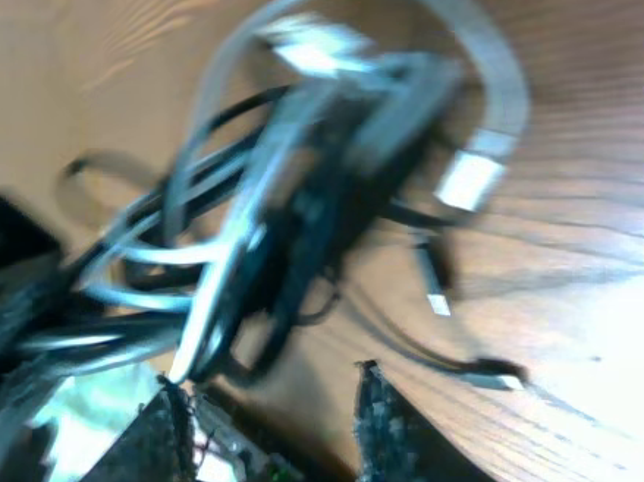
Checking: how far is the point at <41, 136> from my camera right now? Use a full sentence.

Along the camera's viewing axis, the point at <41, 136> is 725mm out.

Checking: how far is the point at <461, 38> from my camera right now? Use a full sentence.

Along the camera's viewing axis, the point at <461, 38> is 224mm out.

Checking: how far is the point at <392, 475> from my camera right now? Use a full sentence.

Along the camera's viewing axis, the point at <392, 475> is 73mm out.

Checking: how far is the point at <379, 302> from my camera right now? Use a full sentence.

Along the camera's viewing axis, the point at <379, 302> is 303mm out.

